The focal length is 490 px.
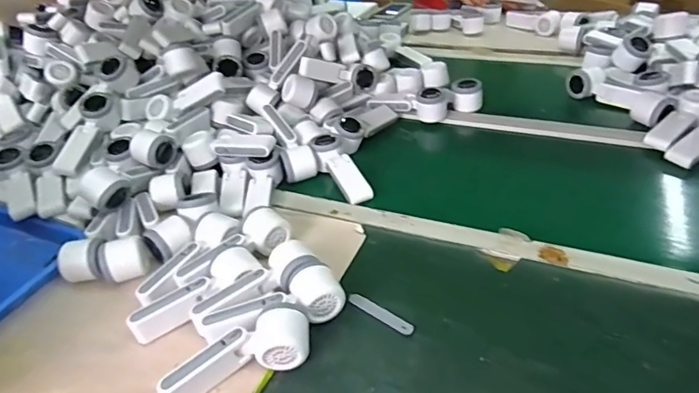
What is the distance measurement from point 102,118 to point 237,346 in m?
0.563

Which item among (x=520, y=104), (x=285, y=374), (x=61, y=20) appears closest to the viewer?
(x=285, y=374)

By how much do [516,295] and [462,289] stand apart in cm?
6.5

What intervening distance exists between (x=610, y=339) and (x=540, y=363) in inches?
3.54

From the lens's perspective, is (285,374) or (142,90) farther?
(142,90)

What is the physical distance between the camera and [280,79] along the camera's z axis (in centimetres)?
98.5

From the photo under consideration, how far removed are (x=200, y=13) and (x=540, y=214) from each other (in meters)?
0.844

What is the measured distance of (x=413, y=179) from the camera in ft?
2.904

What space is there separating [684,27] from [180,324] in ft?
3.673

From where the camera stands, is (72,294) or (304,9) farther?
(304,9)

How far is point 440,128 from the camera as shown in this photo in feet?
3.344

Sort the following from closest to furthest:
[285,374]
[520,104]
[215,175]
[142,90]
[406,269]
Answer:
1. [285,374]
2. [406,269]
3. [215,175]
4. [142,90]
5. [520,104]

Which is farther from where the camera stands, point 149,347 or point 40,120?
point 40,120

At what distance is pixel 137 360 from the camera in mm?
598

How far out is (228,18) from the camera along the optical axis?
3.521 ft

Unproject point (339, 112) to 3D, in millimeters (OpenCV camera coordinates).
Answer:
(-19, -166, 969)

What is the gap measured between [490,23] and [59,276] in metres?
1.259

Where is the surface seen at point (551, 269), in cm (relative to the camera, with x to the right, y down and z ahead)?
(25.8, 9.4, 63.4)

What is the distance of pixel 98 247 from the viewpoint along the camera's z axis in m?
0.695

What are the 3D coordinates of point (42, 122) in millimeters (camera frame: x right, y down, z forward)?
(-600, -145, 967)

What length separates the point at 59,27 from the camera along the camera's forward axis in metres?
1.078

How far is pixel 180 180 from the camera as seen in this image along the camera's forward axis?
804 mm

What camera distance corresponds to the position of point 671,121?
86.0cm
